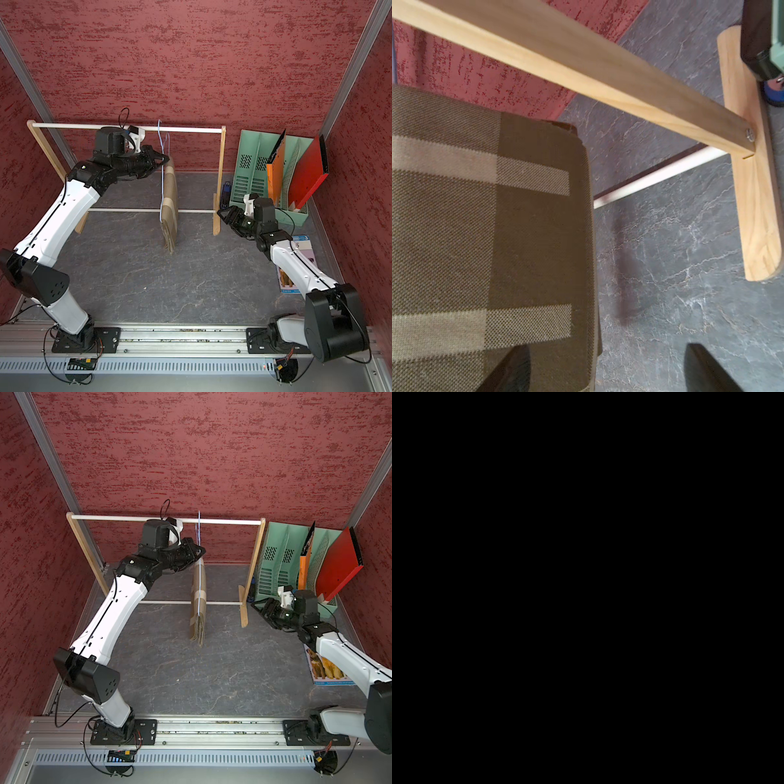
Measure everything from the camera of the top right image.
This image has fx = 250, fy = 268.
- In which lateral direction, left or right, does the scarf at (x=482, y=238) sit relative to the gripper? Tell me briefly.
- Easy: left.
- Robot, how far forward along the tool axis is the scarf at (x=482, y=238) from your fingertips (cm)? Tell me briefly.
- Approx. 12.4 centimeters.
